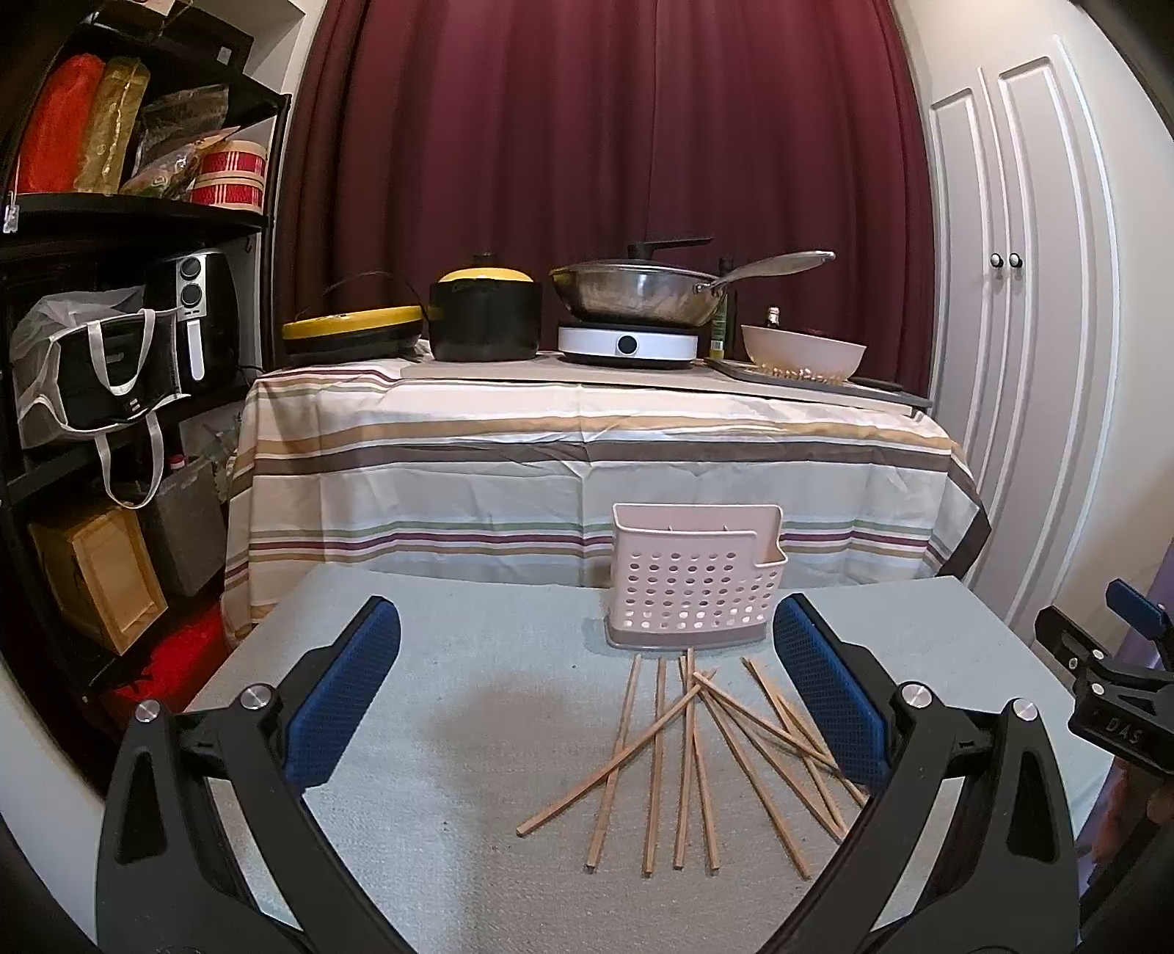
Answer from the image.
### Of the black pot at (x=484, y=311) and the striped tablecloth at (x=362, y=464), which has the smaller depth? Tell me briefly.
The striped tablecloth, by the look of it.

